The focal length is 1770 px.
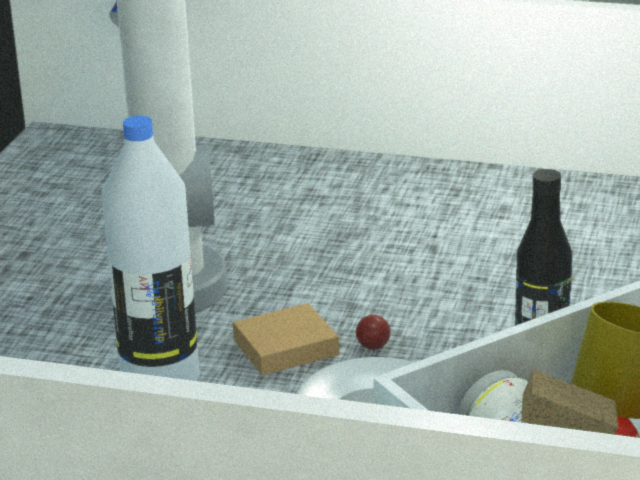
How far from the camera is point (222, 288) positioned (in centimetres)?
211.5

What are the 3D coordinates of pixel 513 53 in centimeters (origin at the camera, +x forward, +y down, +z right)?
(233.9, -24.6, 25.5)

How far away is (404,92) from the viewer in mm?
2410

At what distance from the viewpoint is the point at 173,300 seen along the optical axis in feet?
6.19

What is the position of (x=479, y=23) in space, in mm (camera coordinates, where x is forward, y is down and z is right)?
(2333, -285, 210)

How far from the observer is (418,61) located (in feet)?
7.82

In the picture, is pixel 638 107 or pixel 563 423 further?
pixel 638 107

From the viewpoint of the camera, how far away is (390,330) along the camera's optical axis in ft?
6.56

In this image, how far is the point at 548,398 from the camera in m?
1.65

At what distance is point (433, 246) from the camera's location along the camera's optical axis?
87.38 inches

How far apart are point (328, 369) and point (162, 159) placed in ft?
0.98

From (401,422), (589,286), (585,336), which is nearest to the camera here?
(401,422)

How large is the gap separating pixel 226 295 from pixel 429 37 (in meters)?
0.48

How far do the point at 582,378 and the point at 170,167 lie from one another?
0.48m

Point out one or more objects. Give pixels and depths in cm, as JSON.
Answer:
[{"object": "bottle", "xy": [543, 254], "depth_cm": 188.3}, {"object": "mug", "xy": [612, 356], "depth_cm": 173.4}]

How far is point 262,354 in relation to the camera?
6.429ft

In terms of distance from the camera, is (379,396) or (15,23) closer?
(379,396)

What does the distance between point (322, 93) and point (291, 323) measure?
523 mm
